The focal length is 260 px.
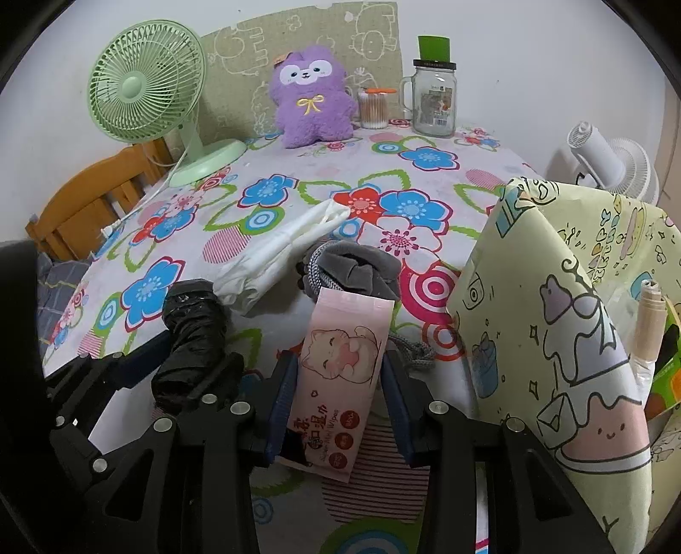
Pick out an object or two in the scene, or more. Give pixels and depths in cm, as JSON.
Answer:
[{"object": "cartoon-printed storage box", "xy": [553, 324], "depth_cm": 5.5}]

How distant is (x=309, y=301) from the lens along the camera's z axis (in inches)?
7.00

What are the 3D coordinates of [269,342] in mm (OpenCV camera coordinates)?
(-44, 32, 162)

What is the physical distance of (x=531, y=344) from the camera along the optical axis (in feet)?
0.22

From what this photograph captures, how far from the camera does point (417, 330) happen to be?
15.4 centimetres

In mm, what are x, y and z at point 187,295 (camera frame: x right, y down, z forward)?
(-100, 2, 153)

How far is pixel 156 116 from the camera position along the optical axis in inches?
9.92

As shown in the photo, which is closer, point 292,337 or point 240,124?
point 292,337

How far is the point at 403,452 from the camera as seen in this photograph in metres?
0.07

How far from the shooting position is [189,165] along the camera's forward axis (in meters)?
0.39

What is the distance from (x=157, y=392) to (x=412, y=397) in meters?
0.12

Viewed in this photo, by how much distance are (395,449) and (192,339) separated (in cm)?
12.5

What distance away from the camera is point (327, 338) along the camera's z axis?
122mm

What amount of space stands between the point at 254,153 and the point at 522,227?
0.46 m

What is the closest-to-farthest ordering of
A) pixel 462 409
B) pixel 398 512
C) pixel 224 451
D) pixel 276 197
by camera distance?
pixel 224 451
pixel 398 512
pixel 462 409
pixel 276 197

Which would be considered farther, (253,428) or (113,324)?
(113,324)

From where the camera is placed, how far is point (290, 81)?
1.075 ft

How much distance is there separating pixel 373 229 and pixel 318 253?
0.10 metres
